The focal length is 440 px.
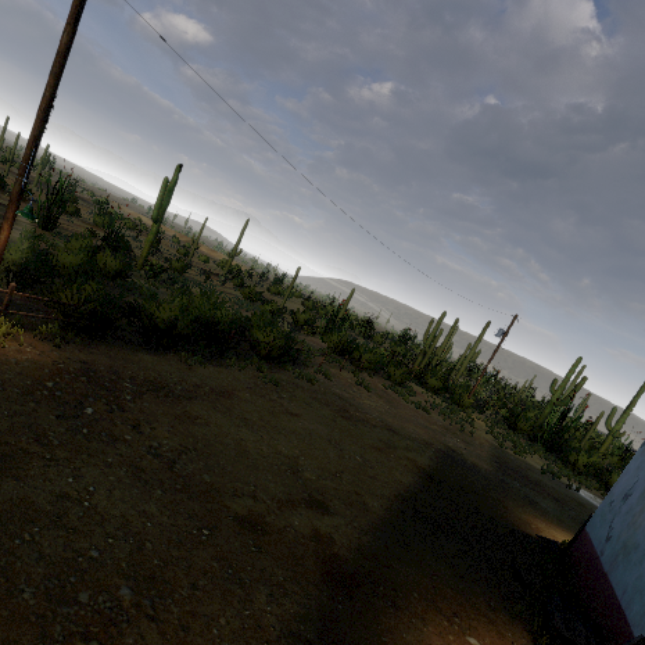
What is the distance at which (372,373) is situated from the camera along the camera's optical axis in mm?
30123

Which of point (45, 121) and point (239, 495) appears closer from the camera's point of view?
point (239, 495)

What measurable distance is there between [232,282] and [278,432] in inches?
1888

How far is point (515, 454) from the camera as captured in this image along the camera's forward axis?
2710 cm

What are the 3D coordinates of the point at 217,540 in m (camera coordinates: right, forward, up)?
(-1.41, 5.58, -2.92)

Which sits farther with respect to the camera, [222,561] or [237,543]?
[237,543]

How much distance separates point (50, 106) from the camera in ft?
28.2

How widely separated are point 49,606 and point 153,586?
3.44ft

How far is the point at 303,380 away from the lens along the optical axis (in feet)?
60.1

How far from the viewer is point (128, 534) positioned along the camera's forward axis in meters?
4.86

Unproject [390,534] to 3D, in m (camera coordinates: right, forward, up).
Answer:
(1.22, 8.10, -3.96)

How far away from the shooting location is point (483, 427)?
104 ft

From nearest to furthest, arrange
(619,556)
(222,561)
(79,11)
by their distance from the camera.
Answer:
1. (222,561)
2. (79,11)
3. (619,556)

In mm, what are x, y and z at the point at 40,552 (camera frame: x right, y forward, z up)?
(-2835, 4024, -2327)

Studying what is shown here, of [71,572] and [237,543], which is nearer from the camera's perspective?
[71,572]

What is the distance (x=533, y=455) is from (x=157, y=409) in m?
29.0

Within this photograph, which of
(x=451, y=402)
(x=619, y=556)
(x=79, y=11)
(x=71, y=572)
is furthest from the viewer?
(x=451, y=402)

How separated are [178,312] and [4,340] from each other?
195 inches

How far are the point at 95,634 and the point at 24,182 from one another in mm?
8639

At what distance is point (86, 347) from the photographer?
34.2 feet

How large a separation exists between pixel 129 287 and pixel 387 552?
18175 mm

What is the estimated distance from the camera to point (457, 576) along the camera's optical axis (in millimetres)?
7882

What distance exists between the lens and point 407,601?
6.40m
